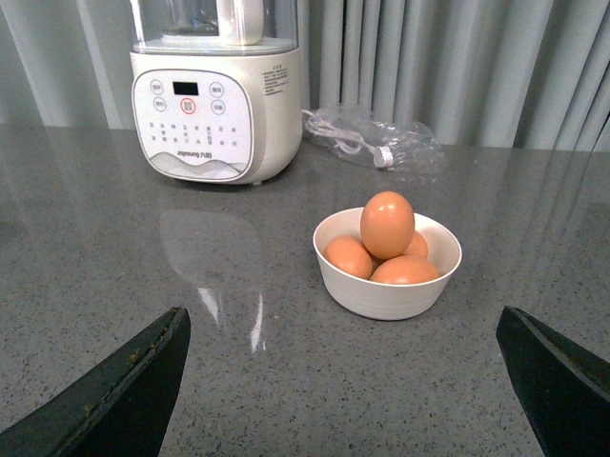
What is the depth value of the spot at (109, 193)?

495 mm.

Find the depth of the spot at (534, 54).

602 mm.

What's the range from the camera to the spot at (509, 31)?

602 mm.

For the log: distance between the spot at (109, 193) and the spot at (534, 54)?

675 mm.

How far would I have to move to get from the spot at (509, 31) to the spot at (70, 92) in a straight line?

816 mm.

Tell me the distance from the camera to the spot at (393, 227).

289 mm.

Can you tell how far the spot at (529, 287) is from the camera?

334 mm.

